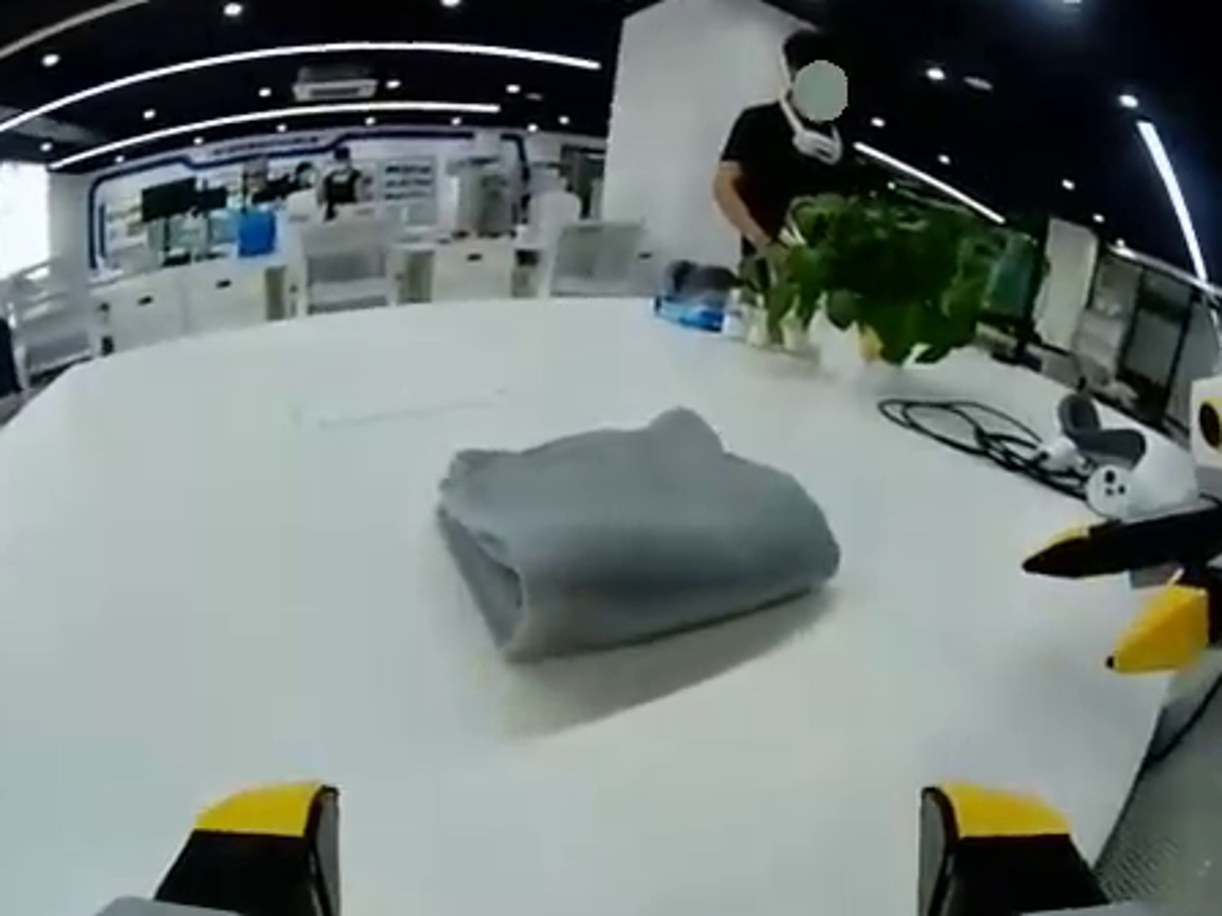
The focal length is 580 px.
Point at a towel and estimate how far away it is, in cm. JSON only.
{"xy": [635, 529], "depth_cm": 25.5}
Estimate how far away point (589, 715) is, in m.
0.233
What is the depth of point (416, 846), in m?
0.167
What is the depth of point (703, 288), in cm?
96.9
